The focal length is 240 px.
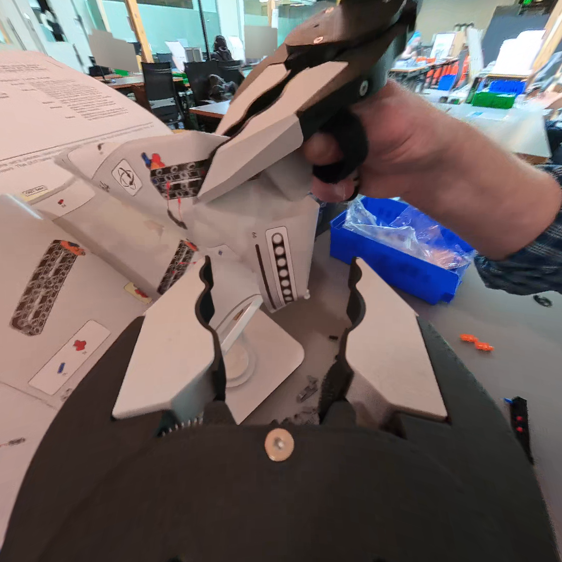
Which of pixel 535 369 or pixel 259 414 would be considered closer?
pixel 259 414

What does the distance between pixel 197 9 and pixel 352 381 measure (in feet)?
24.44

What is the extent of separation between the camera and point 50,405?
0.16m

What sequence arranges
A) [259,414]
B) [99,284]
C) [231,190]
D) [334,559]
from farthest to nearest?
[259,414] → [99,284] → [231,190] → [334,559]

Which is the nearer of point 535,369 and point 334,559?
point 334,559

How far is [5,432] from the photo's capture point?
0.15m

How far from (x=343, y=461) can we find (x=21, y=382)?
0.21 m

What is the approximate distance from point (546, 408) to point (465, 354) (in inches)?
4.64

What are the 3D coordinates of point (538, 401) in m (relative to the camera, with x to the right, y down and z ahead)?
(0.406, 0.190, 0.372)

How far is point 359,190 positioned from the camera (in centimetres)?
21.2

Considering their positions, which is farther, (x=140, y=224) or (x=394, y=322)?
(x=140, y=224)

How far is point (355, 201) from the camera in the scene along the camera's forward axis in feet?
1.59

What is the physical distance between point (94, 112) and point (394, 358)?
0.38 m

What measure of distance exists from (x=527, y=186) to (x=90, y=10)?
26.279 ft

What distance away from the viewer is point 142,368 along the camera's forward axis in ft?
0.23

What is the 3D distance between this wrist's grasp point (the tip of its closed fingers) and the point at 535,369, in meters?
0.54

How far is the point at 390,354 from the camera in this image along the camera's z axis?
73 mm

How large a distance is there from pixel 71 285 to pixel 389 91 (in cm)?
25.3

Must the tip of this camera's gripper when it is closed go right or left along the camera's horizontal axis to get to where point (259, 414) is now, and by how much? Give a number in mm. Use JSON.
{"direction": "left", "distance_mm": 33}

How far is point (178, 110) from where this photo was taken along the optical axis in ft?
11.28

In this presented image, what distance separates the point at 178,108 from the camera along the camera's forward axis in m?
3.42

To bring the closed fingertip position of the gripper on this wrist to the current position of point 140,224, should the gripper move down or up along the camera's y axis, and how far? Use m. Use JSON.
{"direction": "up", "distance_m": 0.041}

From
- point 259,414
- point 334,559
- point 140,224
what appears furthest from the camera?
point 259,414

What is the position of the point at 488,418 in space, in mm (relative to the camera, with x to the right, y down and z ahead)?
(51, 33, 57)

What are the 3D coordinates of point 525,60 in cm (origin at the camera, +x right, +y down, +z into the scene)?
(457.2, -412.9, 441.4)

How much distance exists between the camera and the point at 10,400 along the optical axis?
0.15 metres

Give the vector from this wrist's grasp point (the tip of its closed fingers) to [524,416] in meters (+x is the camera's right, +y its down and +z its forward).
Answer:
(0.347, 0.209, 0.185)
